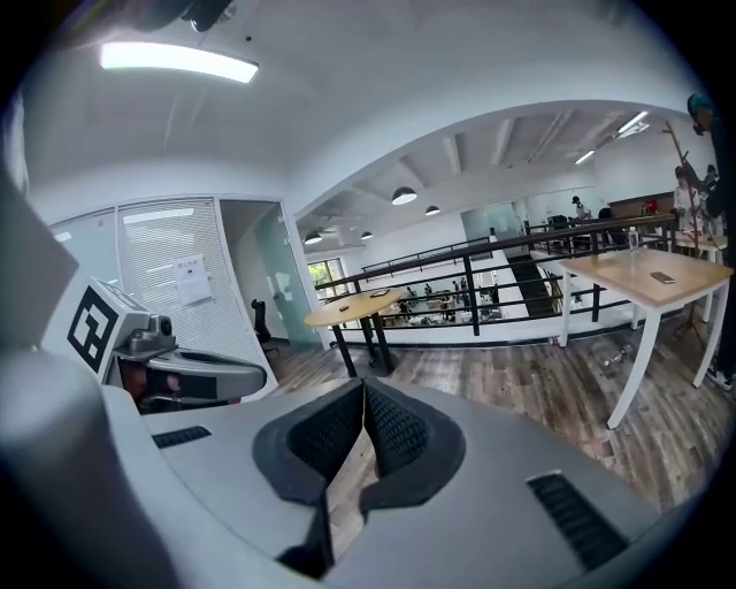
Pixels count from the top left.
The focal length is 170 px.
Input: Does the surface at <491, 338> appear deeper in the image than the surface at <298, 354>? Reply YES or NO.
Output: NO
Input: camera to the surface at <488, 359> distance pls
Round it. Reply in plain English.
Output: About 1.3 meters.
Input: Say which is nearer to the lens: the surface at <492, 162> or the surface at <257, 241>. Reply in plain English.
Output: The surface at <257, 241> is in front.
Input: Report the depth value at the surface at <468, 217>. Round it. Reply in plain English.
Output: I'd estimate 6.0 meters.
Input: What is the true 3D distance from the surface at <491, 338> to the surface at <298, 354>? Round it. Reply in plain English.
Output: roughly 2.7 meters
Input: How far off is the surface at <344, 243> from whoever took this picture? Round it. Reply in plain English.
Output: Estimated at 6.1 meters.
